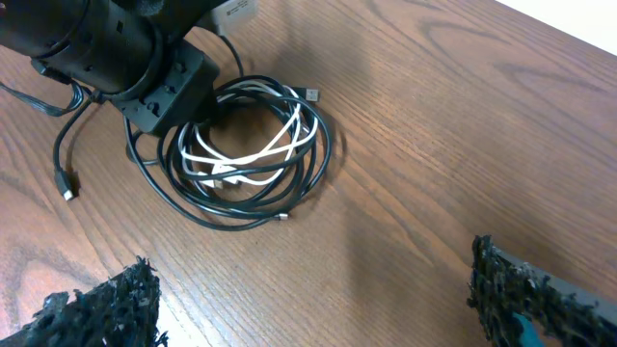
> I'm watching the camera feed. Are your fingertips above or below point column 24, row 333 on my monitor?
above
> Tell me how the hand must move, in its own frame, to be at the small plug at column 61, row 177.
left 22.5 centimeters, down 5.1 centimeters, forward 18.2 centimeters
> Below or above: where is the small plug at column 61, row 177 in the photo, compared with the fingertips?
above
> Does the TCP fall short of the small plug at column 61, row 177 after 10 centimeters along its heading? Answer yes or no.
yes
